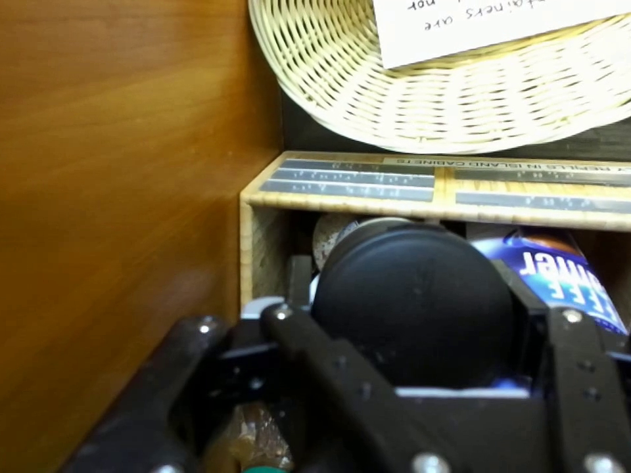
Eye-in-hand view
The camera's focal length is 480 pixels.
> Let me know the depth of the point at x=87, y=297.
About 14.2 cm
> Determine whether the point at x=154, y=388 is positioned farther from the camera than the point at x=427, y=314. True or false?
False
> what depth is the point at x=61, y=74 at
About 12.4 cm
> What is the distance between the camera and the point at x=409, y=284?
About 13.0 cm
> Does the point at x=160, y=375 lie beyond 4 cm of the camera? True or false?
True
